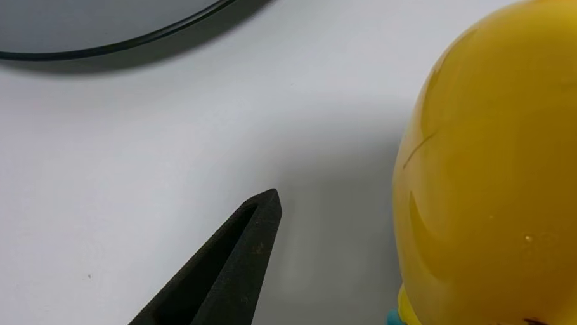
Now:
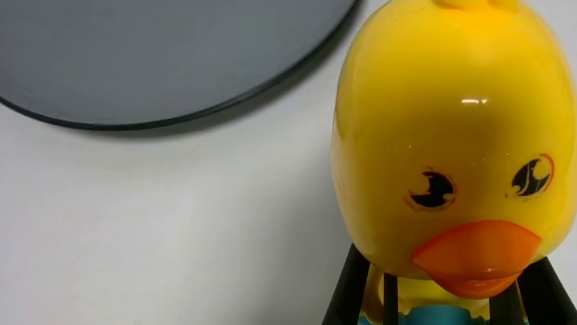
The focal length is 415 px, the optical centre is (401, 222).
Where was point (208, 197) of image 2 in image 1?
[164, 136]
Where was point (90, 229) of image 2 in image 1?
[31, 173]
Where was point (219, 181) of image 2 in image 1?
[176, 118]
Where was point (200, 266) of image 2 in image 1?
[158, 211]
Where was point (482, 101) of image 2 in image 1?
moved
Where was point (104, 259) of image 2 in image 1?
[49, 205]
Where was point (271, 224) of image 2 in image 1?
[235, 164]
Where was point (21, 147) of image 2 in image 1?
out of view
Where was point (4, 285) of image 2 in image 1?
out of view
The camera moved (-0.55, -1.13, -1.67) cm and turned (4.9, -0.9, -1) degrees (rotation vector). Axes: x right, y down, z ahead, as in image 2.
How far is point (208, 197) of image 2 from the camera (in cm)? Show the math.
In image 1: (164, 136)
Lens distortion: small
Corrected for the turn = (164, 136) rotated by (-4.9, 0.9, 1) degrees = (177, 169)
Parallax in x = 177 - 208 = -31 px
Pixels from centre = 177 - 401 = -224 px
Depth = (focal length * move right - pixels from centre * move ahead) / parallax = (415 * (-0.55) - (-224) * (-1.67)) / (-31) = (-228.25 - 374.08) / (-31) = -602.33 / (-31) = 19.4 cm
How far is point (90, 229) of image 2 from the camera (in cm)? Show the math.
In image 1: (31, 173)
Lens distortion: small
Corrected for the turn = (31, 173) rotated by (-4.9, 0.9, 1) degrees = (46, 203)
Parallax in x = 46 - 90 = -44 px
Pixels from centre = 46 - 401 = -355 px
Depth = (focal length * move right - pixels from centre * move ahead) / parallax = (415 * (-0.55) - (-355) * (-1.67)) / (-44) = (-228.25 - 592.85) / (-44) = -821.1 / (-44) = 18.7 cm
